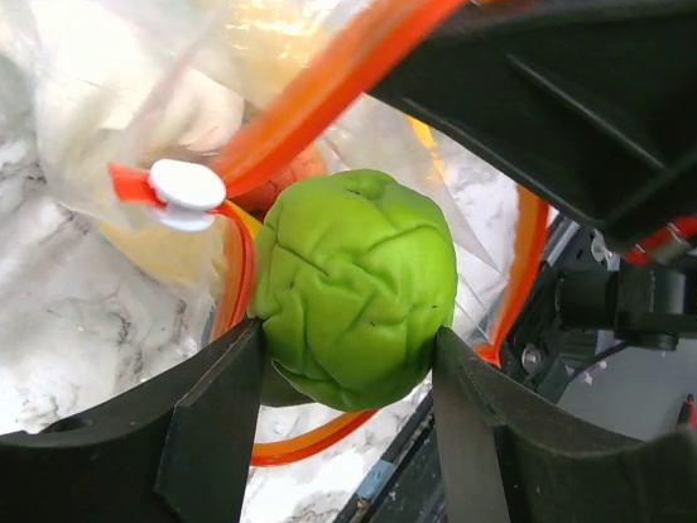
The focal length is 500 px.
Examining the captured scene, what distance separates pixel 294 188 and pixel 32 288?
188 mm

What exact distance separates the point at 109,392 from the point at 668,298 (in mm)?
433

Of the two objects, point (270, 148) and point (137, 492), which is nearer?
point (137, 492)

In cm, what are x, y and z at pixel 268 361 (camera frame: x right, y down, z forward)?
(-2.6, 3.3, 16.2)

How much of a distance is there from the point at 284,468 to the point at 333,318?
24.5cm

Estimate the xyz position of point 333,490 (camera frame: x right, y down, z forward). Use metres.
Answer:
(-0.011, 0.168, 0.357)

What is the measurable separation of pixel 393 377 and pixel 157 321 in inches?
7.85

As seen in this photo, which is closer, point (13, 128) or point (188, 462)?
point (188, 462)

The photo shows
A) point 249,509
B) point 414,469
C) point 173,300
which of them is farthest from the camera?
point 414,469

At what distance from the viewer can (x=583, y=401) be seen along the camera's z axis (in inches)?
21.89

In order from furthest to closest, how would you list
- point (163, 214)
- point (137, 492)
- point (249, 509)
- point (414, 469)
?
point (414, 469) > point (249, 509) > point (163, 214) > point (137, 492)

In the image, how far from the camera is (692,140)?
0.114m

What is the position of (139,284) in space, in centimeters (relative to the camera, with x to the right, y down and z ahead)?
(-11.9, 1.3, 28.5)

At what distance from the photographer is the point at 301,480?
34.1cm

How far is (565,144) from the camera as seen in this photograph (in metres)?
0.130

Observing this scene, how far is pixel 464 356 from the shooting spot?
0.112 metres

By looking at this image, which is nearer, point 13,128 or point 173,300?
point 13,128

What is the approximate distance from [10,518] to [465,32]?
0.114 m

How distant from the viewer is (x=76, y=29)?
206 mm

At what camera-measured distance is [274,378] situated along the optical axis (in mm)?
169

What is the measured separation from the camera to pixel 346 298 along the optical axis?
12.5 centimetres

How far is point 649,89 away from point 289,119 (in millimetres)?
86

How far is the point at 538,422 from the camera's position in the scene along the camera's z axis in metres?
0.076
